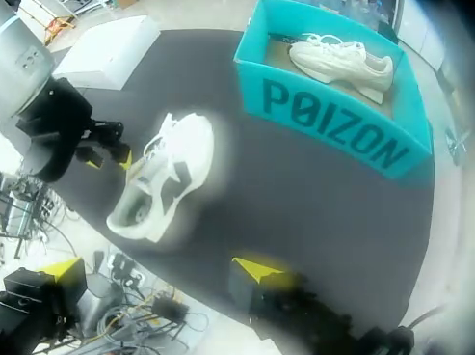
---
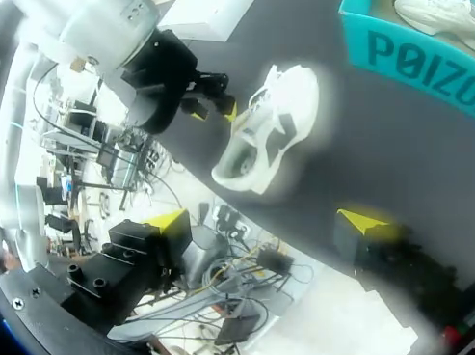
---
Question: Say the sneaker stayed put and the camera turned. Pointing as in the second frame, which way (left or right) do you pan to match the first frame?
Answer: right

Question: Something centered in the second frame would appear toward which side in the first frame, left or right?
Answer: left

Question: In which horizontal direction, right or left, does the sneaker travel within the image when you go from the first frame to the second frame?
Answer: right

